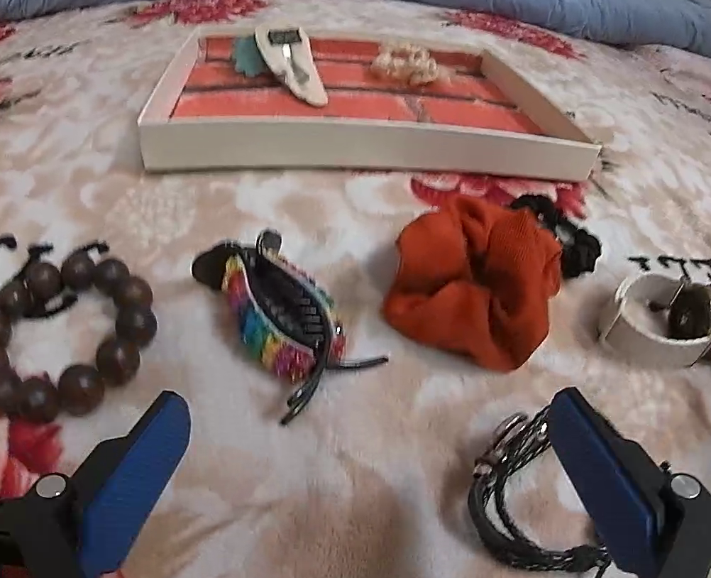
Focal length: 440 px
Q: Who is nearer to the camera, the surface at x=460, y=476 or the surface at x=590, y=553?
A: The surface at x=590, y=553
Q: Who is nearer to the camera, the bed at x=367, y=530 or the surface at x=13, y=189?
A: The bed at x=367, y=530
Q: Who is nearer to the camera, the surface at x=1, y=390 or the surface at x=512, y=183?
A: The surface at x=1, y=390
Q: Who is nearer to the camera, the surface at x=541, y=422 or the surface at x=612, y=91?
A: The surface at x=541, y=422
